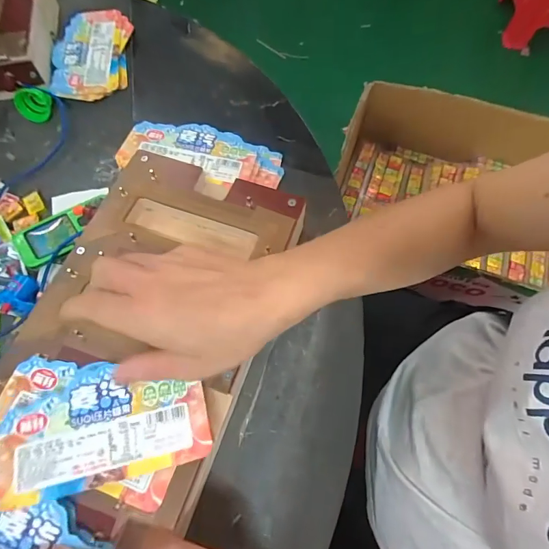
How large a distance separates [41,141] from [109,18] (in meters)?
0.224

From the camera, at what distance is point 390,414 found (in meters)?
0.410

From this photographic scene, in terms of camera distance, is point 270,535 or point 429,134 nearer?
point 270,535

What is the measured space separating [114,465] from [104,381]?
59 millimetres

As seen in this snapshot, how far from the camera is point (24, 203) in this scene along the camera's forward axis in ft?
1.372

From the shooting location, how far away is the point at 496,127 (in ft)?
2.600

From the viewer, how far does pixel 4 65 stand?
0.452 metres

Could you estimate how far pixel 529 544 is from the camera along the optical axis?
0.208 meters

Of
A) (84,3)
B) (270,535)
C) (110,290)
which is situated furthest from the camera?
(84,3)

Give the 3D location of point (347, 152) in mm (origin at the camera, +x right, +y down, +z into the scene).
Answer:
(128, -214, 675)

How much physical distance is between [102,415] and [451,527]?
0.969 ft

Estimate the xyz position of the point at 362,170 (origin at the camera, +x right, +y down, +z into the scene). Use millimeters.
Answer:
(188, -222, 819)

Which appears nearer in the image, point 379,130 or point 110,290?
point 110,290

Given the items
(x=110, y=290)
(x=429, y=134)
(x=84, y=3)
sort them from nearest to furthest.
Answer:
(x=110, y=290)
(x=84, y=3)
(x=429, y=134)

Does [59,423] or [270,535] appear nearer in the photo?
[59,423]

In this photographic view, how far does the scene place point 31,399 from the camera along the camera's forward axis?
293 millimetres

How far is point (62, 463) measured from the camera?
267 millimetres

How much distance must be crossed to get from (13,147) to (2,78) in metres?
0.084

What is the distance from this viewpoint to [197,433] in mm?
274

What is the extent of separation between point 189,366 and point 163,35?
50.3 centimetres

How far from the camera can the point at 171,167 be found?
382 millimetres

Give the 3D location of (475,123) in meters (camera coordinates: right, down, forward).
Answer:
(0.415, -0.313, 0.796)

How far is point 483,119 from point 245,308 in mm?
782
